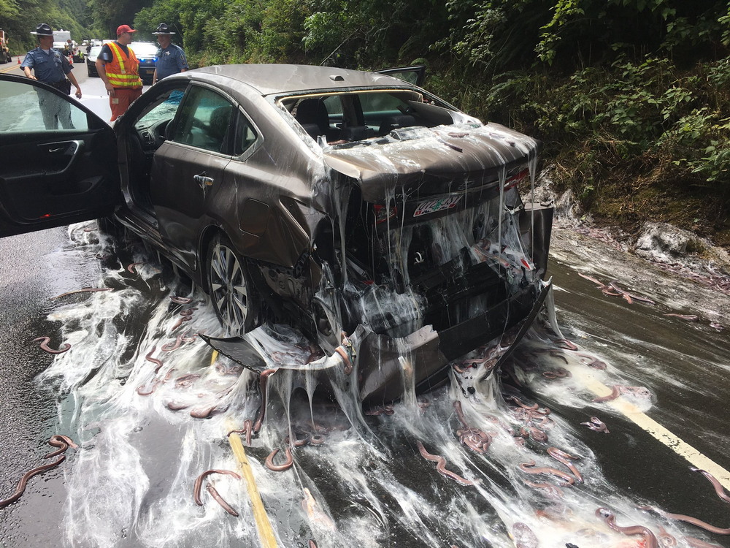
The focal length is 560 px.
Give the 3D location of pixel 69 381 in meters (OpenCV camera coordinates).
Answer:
(-1.90, 0.69, 3.62)

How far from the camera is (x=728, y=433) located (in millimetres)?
3135

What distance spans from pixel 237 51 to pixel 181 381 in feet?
71.2

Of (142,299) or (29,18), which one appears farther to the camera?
(29,18)

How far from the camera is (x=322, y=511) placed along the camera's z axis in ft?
8.48

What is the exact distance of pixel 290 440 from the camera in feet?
10.0

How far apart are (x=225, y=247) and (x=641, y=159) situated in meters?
5.01

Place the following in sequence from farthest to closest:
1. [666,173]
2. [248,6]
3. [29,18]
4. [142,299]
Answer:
[29,18], [248,6], [666,173], [142,299]

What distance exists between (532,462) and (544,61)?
6526 mm

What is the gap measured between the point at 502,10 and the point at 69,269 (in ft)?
22.4

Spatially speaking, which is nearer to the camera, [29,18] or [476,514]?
[476,514]

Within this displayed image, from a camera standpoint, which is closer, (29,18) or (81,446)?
(81,446)

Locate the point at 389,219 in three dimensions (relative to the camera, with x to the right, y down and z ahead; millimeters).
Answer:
(130, -290, 2992)

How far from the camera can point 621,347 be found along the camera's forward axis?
4066 mm

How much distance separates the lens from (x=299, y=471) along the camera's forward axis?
2.83 meters

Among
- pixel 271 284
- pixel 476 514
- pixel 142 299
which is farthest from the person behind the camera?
pixel 142 299

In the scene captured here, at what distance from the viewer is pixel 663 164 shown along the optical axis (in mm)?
6156

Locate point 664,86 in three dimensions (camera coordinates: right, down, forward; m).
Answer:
(3.50, -2.18, 6.55)

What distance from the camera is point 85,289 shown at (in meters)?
4.97

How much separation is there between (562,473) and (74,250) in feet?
17.5

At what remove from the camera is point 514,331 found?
357cm

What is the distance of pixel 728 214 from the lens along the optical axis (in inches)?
221

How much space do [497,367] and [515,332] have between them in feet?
1.11
